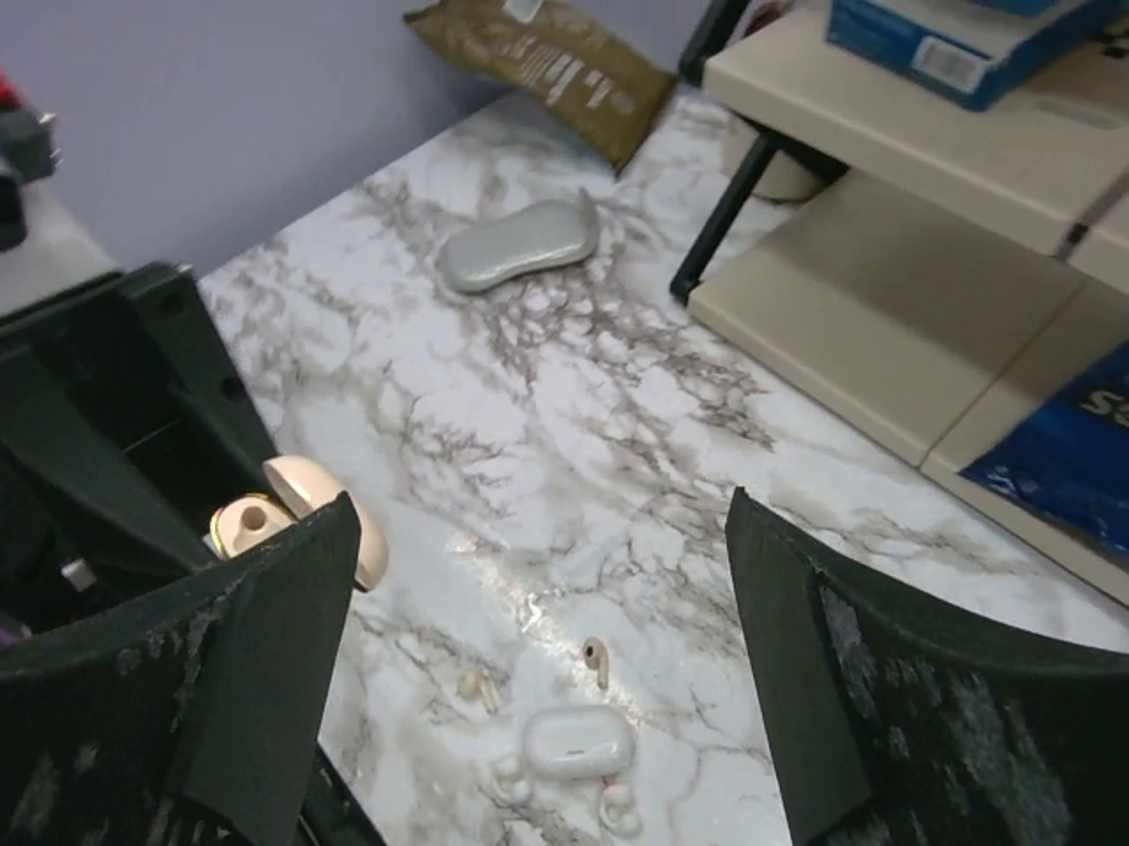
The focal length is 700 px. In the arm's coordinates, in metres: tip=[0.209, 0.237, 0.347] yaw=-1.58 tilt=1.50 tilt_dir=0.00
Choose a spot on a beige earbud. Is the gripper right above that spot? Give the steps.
Beige earbud: at (593, 653)
Where the gripper would land: (612, 779)
Offset right in the picture ≈ -0.009 m
Offset up in the picture ≈ 0.077 m
Picture right, in the arm's axes = (cos(yaw), sin(yaw)) = (cos(-1.58), sin(-1.58)) = (-0.009, -1.000)
Picture up, in the arm's axes = (-sin(yaw), cos(yaw)) = (1.000, -0.009)
Move = offset right * picture right + offset up * picture up = -0.009 * (-0.009, -1.000) + 0.077 * (1.000, -0.009) = (0.077, 0.008) m
New position = tip + move = (0.209, 0.237) + (0.077, 0.008) = (0.286, 0.245) m
Length of the move = sqrt(0.077^2 + 0.008^2) = 0.077 m
Lined up (within 0.02 m)? 0.077 >= 0.02, so no
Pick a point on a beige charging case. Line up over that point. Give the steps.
Beige charging case: at (300, 480)
Where the gripper would land: (612, 779)
Offset right in the picture ≈ -0.081 m
Offset up in the picture ≈ 0.041 m
Picture right, in the arm's axes = (cos(yaw), sin(yaw)) = (cos(-1.58), sin(-1.58)) = (-0.009, -1.000)
Picture up, in the arm's axes = (-sin(yaw), cos(yaw)) = (1.000, -0.009)
Move = offset right * picture right + offset up * picture up = -0.081 * (-0.009, -1.000) + 0.041 * (1.000, -0.009) = (0.042, 0.081) m
New position = tip + move = (0.209, 0.237) + (0.042, 0.081) = (0.251, 0.318) m
Length of the move = sqrt(0.042^2 + 0.081^2) = 0.091 m
Lined up before the move (within 0.02 m)? 0.091 >= 0.02, so no
